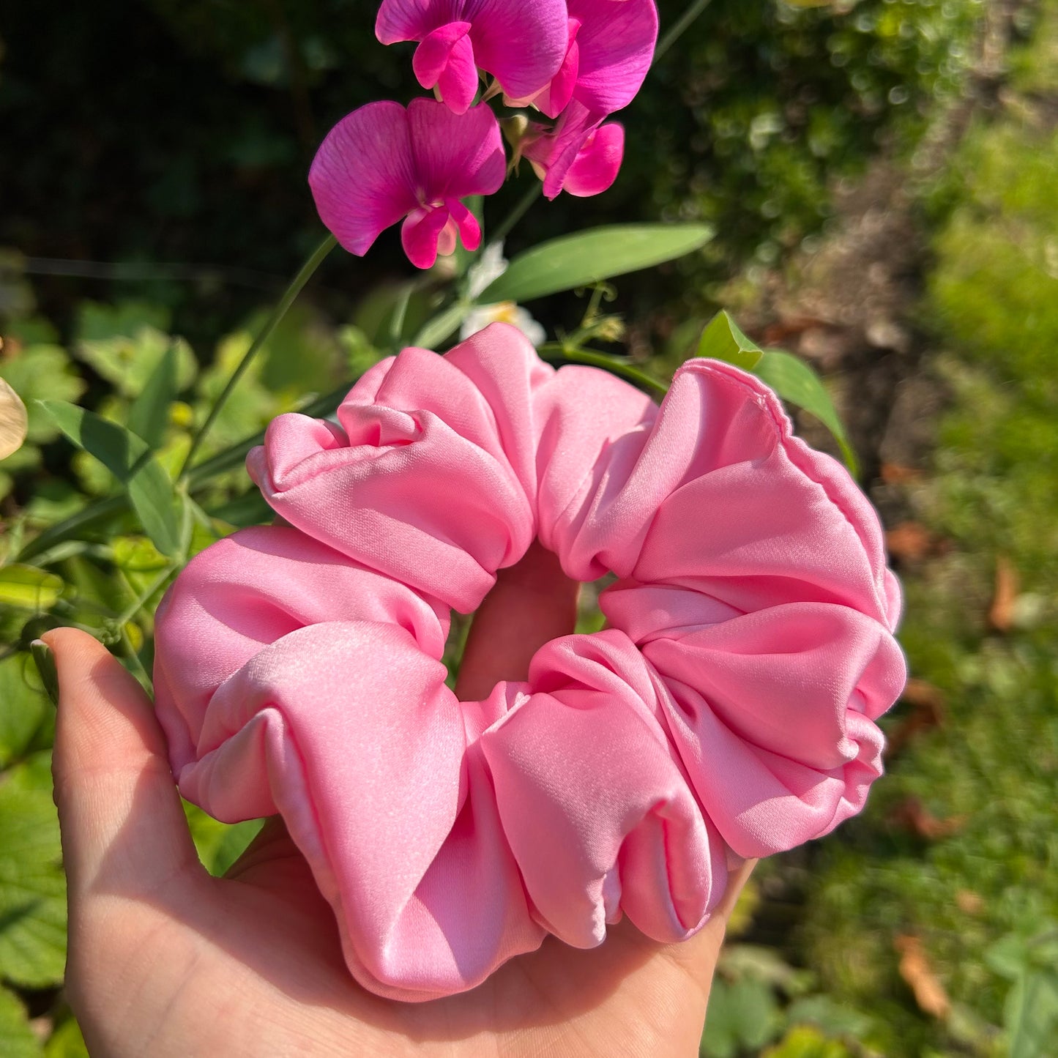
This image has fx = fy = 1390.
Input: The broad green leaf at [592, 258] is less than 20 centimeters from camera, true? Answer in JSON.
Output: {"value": false}
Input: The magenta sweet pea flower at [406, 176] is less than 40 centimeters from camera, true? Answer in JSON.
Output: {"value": true}
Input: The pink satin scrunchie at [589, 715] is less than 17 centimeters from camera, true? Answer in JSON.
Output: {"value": false}
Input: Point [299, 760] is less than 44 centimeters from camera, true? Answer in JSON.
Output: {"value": true}
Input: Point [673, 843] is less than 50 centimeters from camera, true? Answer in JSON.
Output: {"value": true}
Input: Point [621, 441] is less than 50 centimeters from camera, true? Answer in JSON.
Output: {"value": true}
